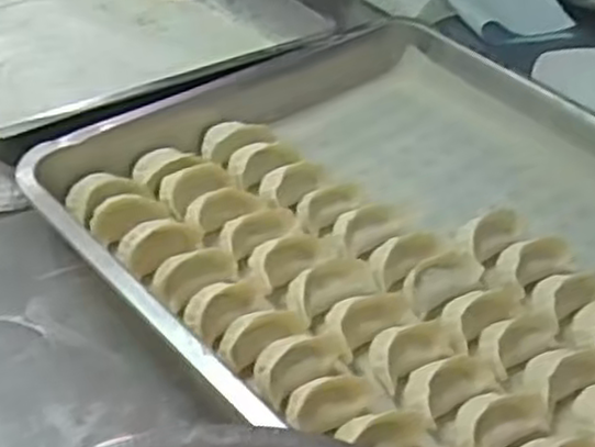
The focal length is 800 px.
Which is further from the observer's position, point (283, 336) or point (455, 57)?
point (455, 57)

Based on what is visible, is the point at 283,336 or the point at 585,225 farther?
the point at 585,225

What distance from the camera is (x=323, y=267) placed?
0.52 meters

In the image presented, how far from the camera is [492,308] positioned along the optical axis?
50.1 centimetres

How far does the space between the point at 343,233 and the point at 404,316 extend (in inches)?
3.06

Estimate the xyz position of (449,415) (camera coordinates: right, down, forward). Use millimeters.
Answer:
(88, 111, 447)

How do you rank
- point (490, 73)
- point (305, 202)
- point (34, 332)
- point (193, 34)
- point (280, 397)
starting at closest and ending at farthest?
point (280, 397)
point (34, 332)
point (305, 202)
point (490, 73)
point (193, 34)

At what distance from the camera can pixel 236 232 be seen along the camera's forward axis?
0.55 metres

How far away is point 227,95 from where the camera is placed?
2.134 feet

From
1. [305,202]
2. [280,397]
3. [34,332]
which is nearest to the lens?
[280,397]

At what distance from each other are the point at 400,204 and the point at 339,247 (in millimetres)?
97

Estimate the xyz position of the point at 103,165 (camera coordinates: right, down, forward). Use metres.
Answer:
(-0.139, -0.041, 0.597)

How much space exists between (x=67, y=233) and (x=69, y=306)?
0.05m

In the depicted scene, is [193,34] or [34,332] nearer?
[34,332]

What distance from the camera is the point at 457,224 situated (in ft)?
1.94

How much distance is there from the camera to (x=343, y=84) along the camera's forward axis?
28.18 inches

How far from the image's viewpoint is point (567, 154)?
64.2cm

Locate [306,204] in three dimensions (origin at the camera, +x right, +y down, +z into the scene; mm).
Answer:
(8, -13, 574)

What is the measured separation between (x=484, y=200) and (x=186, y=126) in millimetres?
241

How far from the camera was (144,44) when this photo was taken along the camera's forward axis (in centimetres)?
77.3

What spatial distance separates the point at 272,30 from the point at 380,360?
43.4cm

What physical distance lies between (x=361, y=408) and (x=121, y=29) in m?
0.50

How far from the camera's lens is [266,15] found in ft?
2.63
